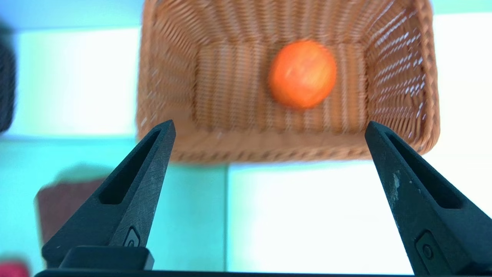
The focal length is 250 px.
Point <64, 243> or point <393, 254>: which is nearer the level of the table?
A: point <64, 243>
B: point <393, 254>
B

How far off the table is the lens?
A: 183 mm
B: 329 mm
B

